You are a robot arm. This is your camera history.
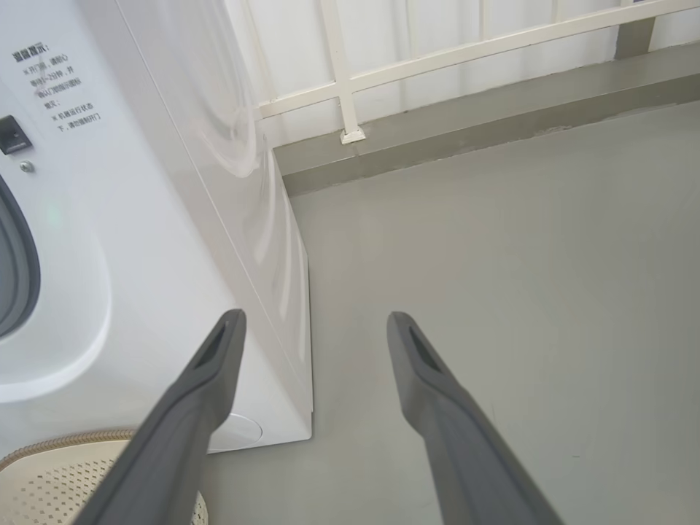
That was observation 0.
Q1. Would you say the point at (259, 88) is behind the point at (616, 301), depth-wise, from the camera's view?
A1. Yes

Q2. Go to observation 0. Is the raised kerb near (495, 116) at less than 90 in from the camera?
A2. Yes

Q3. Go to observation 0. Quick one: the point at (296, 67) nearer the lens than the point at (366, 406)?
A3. No

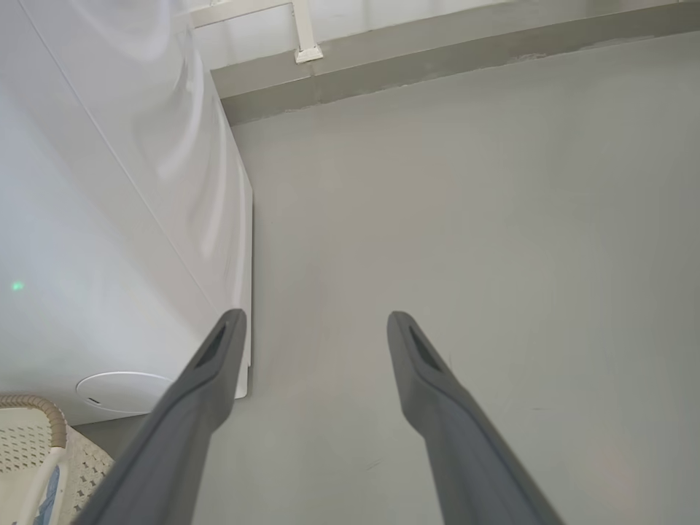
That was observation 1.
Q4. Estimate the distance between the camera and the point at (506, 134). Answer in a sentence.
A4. The range from the camera to the point at (506, 134) is 26.4 in.

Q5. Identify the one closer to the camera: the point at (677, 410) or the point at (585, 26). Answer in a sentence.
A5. Between the point at (585, 26) and the point at (677, 410), the nearer to the camera turns out to be the point at (677, 410).

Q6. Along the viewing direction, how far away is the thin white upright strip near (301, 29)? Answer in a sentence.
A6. In camera coordinates, the thin white upright strip near (301, 29) has a depth of 32.3 in.

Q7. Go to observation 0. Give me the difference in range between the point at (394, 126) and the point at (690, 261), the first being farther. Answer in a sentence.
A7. Relative to the camera, the point at (394, 126) is deeper than the point at (690, 261) by 19.5 in.

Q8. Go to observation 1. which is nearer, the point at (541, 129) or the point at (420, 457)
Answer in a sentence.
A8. In the depth comparison of the point at (541, 129) and the point at (420, 457), the closer one is the point at (420, 457).

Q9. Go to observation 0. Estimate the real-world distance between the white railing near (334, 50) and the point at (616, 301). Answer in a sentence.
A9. As the crow flies, the white railing near (334, 50) to the point at (616, 301) is 31.4 in.

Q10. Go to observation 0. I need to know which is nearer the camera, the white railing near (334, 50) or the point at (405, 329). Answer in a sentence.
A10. For the white railing near (334, 50) versus the point at (405, 329), closer to the camera is the point at (405, 329).

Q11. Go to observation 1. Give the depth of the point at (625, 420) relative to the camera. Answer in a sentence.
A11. The range from the camera to the point at (625, 420) is 13.1 in.

